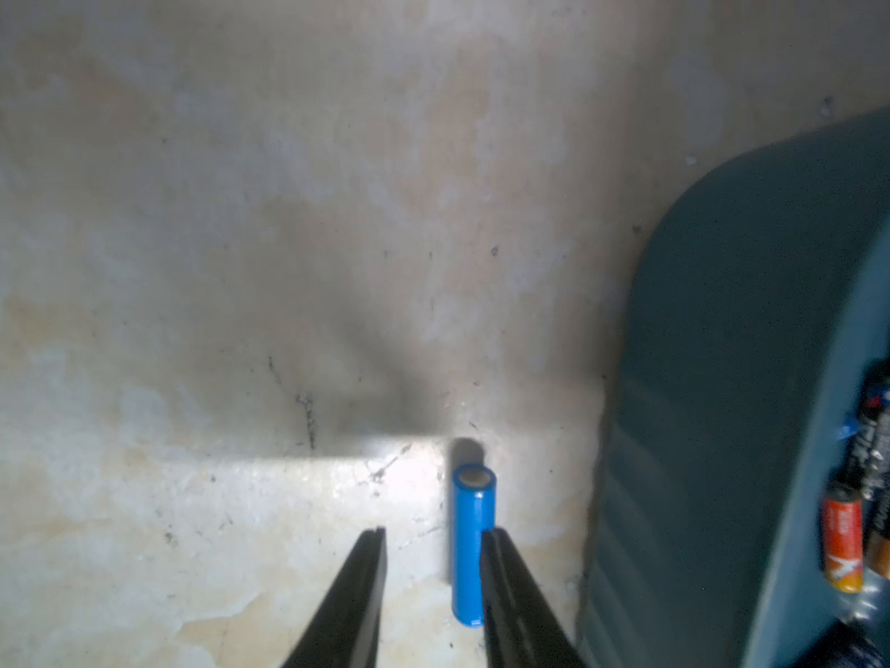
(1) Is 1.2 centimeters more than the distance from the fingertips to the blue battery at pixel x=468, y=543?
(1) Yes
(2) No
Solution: 2
